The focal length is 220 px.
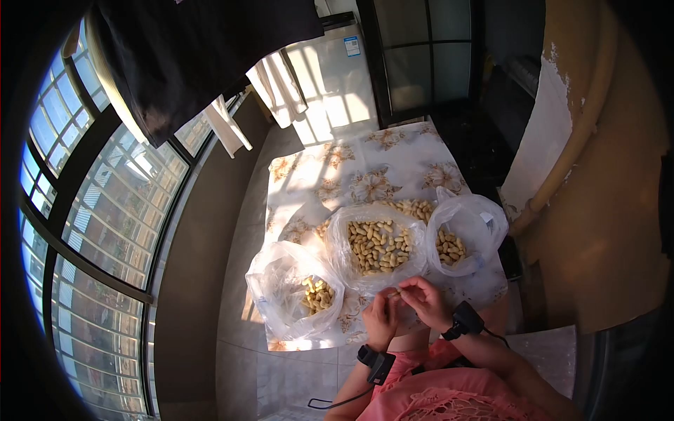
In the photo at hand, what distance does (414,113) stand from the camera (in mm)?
1355

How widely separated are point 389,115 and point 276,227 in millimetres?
1045

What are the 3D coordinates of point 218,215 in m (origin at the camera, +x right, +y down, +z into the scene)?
(-0.788, 0.058, 1.126)

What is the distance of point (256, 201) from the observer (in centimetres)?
141.0

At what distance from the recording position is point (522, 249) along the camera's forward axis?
677 mm

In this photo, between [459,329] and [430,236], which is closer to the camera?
[459,329]

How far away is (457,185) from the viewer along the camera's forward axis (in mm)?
548

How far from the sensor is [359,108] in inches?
46.04

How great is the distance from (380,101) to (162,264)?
1.546 meters

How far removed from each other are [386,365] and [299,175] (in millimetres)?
598

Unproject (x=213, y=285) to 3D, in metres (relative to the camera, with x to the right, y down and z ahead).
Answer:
(-0.793, 0.469, 1.017)

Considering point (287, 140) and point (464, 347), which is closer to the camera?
point (464, 347)

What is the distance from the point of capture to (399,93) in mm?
1182

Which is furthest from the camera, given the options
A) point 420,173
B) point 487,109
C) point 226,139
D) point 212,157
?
point 487,109

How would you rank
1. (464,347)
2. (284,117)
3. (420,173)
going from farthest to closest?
(284,117) > (420,173) > (464,347)

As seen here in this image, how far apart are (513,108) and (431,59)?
150.7 centimetres

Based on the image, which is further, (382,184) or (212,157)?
(212,157)

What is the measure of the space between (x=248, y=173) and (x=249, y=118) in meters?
0.485

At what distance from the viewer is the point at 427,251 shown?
0.421 metres

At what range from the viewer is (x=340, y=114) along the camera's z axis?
1.204 metres

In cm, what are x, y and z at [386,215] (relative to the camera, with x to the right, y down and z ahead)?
(7.5, 1.8, 42.6)

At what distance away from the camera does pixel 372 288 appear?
0.406 meters

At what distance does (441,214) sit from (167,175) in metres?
1.943
